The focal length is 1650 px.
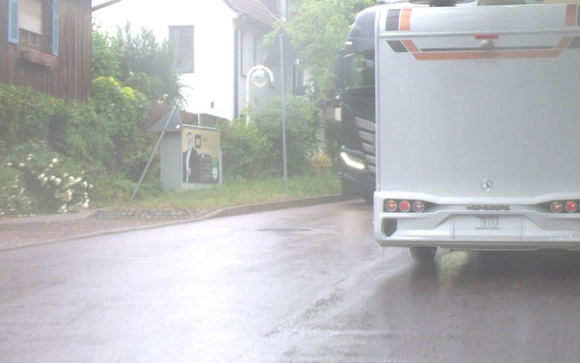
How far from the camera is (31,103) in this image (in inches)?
1190

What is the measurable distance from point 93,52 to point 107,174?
4347 millimetres

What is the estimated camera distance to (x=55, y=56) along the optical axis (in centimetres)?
3242

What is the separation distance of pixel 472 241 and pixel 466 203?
0.36m

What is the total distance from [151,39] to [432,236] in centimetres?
2879

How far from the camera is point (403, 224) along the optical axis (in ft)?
50.9

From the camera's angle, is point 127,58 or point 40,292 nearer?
point 40,292

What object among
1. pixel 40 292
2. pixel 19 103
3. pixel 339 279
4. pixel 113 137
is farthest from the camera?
pixel 113 137

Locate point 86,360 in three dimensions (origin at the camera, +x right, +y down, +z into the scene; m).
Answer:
(-1.30, 1.13, 10.63)

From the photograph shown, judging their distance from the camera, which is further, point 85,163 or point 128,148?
point 128,148

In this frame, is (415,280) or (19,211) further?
(19,211)

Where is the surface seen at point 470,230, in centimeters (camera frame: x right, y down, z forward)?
(169, 46, 1539)

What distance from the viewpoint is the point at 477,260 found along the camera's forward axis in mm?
15285

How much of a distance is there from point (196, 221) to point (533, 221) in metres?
10.2

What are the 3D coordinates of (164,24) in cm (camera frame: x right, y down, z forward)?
(-364, -454, 4812)

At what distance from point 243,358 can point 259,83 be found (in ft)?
126

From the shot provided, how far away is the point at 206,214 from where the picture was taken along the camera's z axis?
25229 mm

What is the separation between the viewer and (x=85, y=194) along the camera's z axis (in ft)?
97.0

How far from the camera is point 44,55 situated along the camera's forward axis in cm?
3189

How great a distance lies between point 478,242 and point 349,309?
2.43m

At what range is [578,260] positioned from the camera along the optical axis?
1521 cm

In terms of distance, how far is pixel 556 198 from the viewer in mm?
15148

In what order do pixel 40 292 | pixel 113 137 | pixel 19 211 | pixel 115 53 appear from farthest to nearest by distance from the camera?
pixel 115 53
pixel 113 137
pixel 19 211
pixel 40 292
